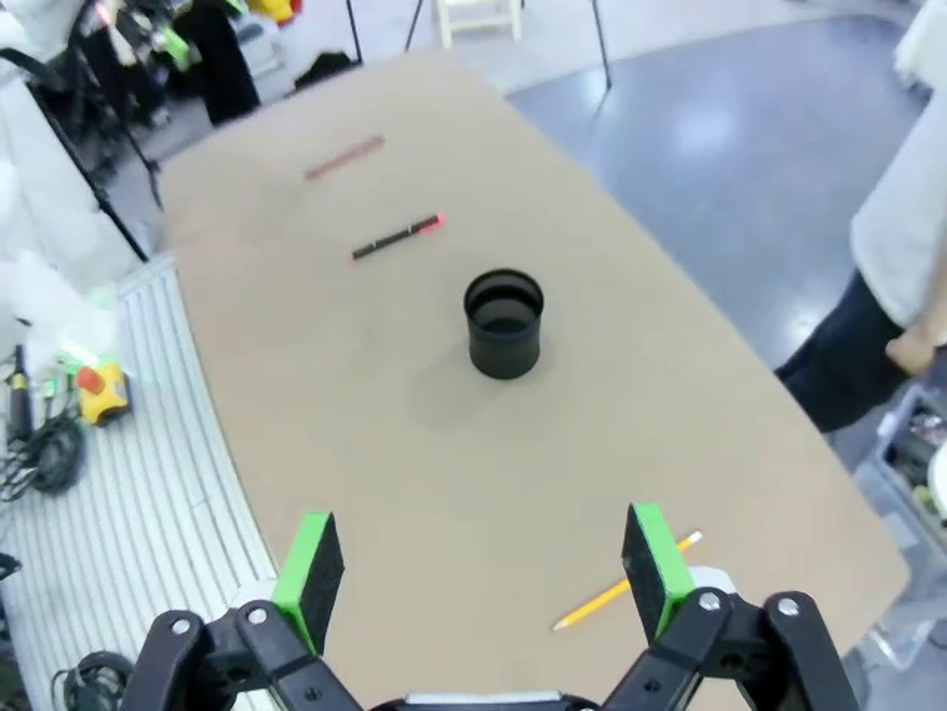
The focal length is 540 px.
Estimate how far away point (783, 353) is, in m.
1.64
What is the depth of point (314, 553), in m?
0.12
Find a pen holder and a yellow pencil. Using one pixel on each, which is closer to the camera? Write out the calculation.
Pen holder: at (505, 299), depth ≈ 58.8 cm
Yellow pencil: at (696, 536), depth ≈ 51.1 cm
Depths: 51.1 < 58.8
Closer: yellow pencil
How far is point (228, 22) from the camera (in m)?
1.50
